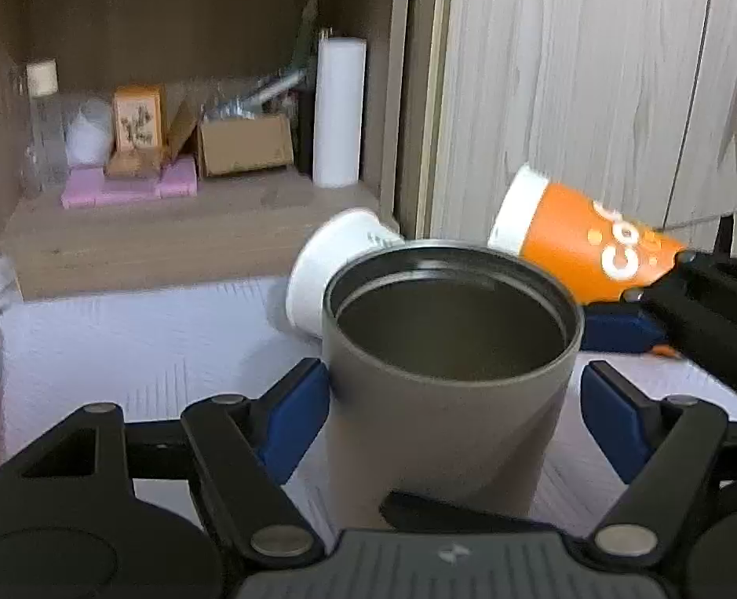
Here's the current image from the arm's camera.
(1) Quick one: the spot at pixel column 716, row 122 nearer the lens than the spot at pixel column 38, row 421? (yes/no)
Solution: No
(2) What's the range from the camera to the orange paper cup? (in mm) Tell me briefly.
Solution: 292 millimeters.
(3) Can you see the wooden shelf? (yes/no)
Solution: Yes
